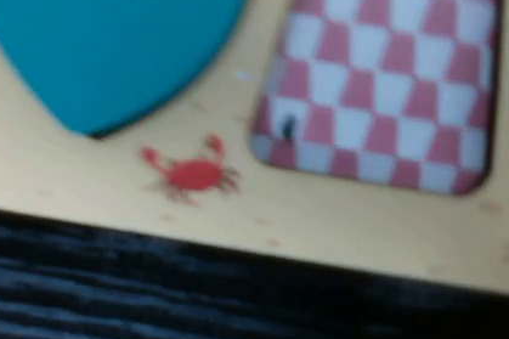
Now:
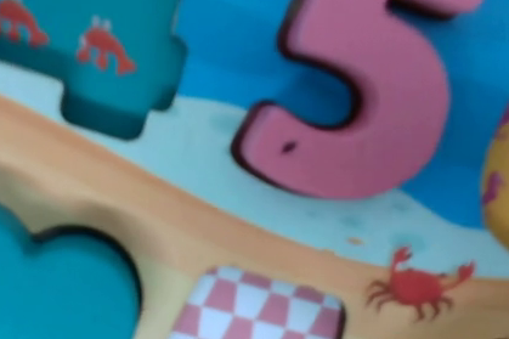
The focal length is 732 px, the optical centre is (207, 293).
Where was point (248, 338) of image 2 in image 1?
[386, 10]
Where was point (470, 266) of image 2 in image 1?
out of view
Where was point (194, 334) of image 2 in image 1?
[320, 13]
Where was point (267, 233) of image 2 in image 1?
out of view
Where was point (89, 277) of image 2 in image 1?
out of view
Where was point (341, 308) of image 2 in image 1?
out of view
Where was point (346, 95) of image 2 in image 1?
out of view
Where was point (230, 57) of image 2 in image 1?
out of view
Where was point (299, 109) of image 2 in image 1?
out of view
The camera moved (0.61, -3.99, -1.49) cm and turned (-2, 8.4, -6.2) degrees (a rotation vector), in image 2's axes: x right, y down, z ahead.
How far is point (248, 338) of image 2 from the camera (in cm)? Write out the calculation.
Match in image 1: (386, 10)
Lens distortion: small
Without the rotation = (386, 10) rotated by (2, -8.4, 6.2) degrees = (307, 4)
Shift in y = 4 - 338 = -334 px
Pixels from centre = 4 - 293 = -289 px
Depth = (focal length × move down - pixels from centre × move ahead) / shift = (732 × (-3.99) - (-289) × (-1.49)) / (-334) = (-2920.68 - 430.61) / (-334) = -3351.29 / (-334) = 10.0 cm
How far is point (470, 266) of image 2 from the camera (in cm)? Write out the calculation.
Match in image 1: out of view, so can't triangulate
Depth ≈ 9.9 cm
